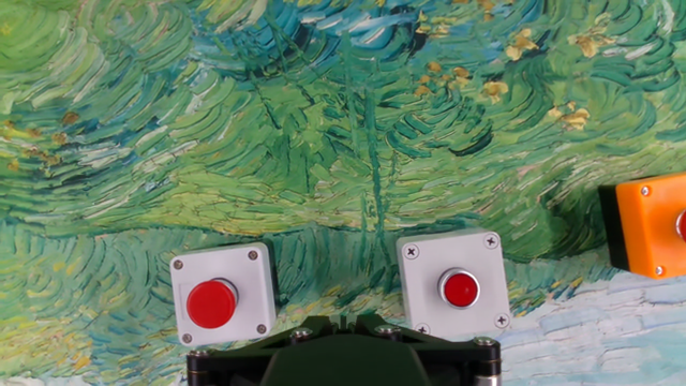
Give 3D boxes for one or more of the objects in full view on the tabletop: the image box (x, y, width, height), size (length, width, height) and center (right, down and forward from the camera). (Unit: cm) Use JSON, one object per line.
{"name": "white box red button", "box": [170, 242, 107, 104], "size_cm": [7.6, 7.3, 9.6], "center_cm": [-9.3, 7.9, 39.6]}

